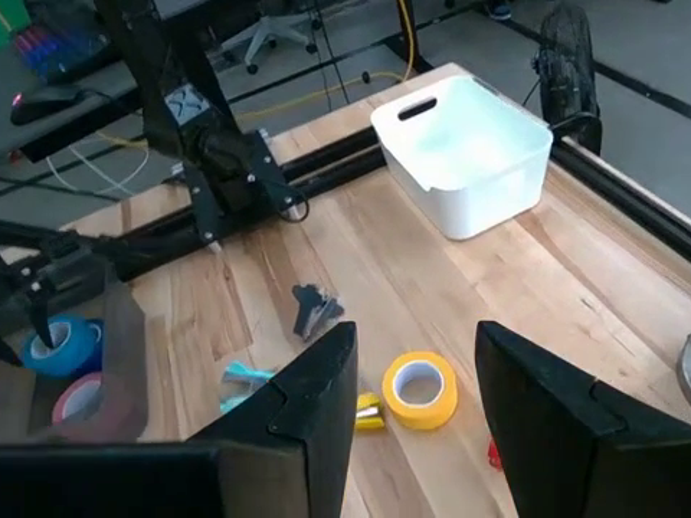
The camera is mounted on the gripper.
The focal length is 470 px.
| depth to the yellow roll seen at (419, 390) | 39.5cm |
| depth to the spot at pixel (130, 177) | 238.4cm |
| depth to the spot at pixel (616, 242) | 44.5cm |
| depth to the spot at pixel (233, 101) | 273.1cm |
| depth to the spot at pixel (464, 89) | 57.3cm |
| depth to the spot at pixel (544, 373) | 7.5cm |
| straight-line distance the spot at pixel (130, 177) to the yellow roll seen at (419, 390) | 234.4cm |
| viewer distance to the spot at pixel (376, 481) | 35.7cm |
